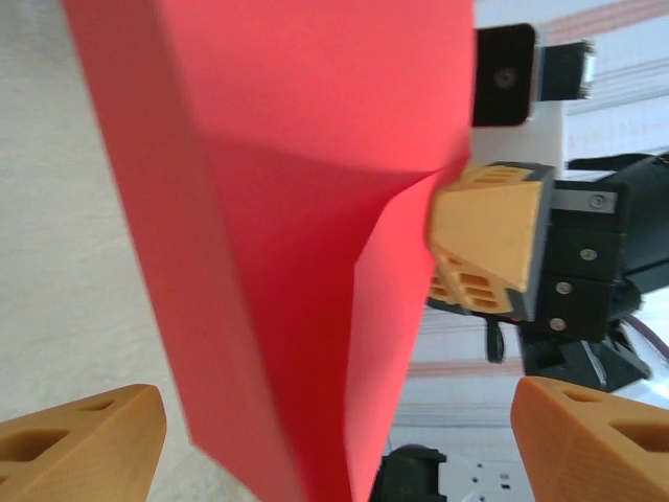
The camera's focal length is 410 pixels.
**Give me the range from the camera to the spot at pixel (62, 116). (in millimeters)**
239 mm

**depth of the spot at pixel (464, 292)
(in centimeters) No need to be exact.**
15 cm

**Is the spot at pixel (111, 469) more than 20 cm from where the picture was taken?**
nope

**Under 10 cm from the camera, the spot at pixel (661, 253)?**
nope

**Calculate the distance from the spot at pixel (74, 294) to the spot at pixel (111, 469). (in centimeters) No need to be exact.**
19 cm

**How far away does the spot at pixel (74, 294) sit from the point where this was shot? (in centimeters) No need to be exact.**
23 cm

